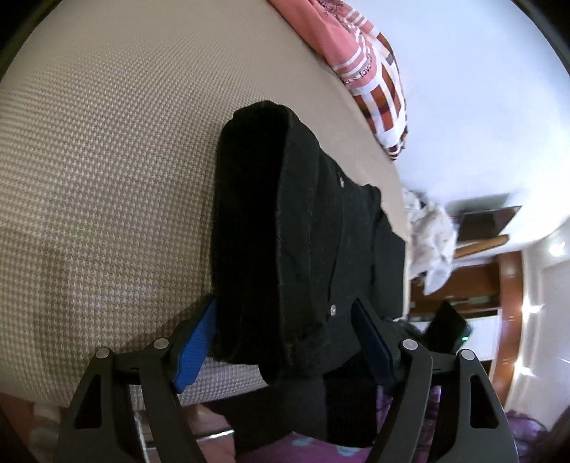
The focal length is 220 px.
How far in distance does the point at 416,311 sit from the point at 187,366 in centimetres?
448.2

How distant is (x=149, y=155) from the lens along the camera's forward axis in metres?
0.09

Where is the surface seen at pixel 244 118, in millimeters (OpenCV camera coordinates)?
(-25, -73, 116)

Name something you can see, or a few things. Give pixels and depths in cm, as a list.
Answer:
- beige bed (106, 150): 7.3 cm
- pants (285, 249): 9.9 cm

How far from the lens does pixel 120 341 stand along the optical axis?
0.235 feet

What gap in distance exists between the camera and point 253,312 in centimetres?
10.1

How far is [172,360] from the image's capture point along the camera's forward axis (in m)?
0.06

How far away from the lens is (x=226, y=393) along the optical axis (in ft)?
0.37

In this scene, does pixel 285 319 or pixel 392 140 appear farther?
pixel 392 140

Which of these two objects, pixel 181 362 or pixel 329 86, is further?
pixel 329 86

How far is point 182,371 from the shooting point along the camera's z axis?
0.204 feet

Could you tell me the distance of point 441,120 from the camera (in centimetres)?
60.1

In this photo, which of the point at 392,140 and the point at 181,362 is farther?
the point at 392,140

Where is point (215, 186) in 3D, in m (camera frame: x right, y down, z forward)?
(-0.042, -0.033, 0.125)

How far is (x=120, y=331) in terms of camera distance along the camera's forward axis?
73 mm

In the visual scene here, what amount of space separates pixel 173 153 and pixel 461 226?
1925 millimetres

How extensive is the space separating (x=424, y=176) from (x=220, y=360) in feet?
4.15

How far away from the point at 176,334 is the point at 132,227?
0.05 m
